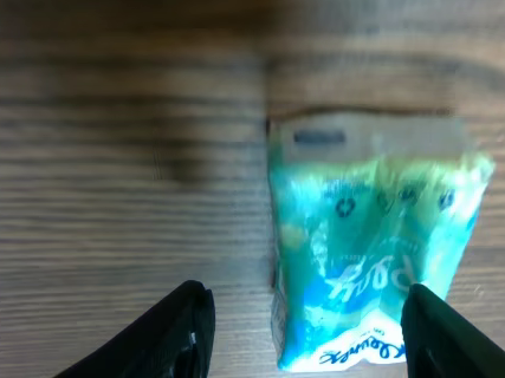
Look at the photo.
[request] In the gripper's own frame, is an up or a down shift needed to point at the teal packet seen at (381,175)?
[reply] up
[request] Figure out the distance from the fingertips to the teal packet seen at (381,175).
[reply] approx. 1.5 inches
